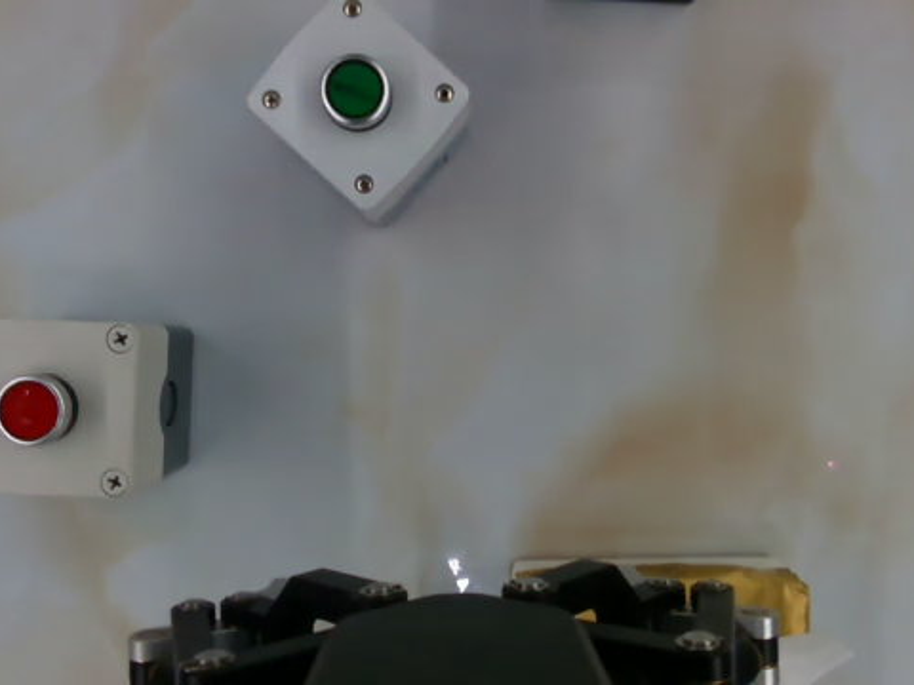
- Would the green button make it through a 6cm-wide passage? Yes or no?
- Yes
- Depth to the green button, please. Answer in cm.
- ~35.8cm
